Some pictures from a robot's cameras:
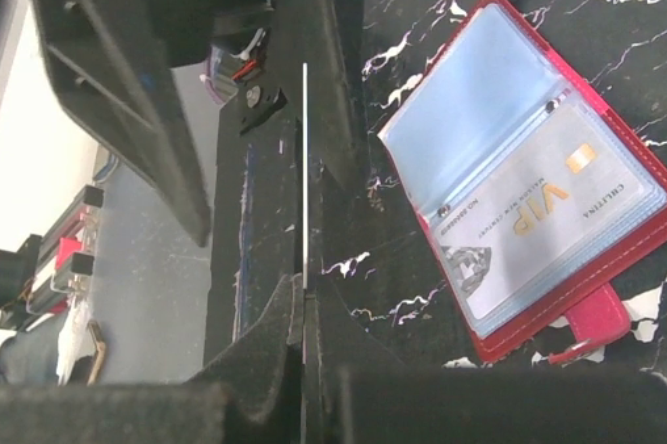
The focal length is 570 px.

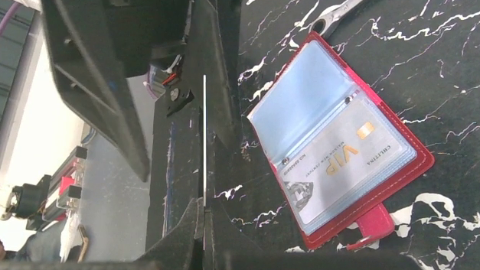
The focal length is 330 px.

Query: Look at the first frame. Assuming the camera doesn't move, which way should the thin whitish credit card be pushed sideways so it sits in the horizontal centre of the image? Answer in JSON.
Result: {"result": "left"}
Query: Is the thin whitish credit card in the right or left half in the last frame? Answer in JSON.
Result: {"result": "right"}
